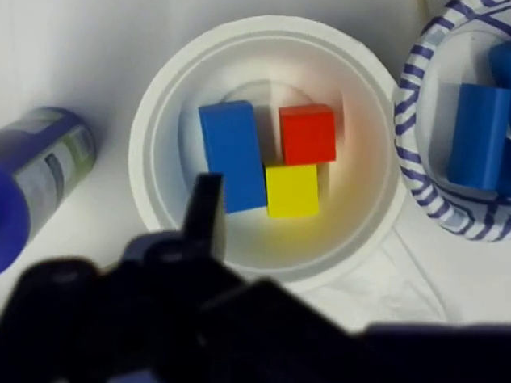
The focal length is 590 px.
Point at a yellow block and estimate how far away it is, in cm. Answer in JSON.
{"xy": [293, 201], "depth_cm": 36.0}
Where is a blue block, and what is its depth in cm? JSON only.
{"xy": [228, 136], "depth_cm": 35.4}
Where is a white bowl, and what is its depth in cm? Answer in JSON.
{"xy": [275, 62], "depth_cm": 37.2}
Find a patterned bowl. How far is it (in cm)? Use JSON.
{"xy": [504, 11], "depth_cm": 36.0}
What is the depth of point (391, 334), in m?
0.10
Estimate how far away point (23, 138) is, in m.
0.28
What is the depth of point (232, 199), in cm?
35.7
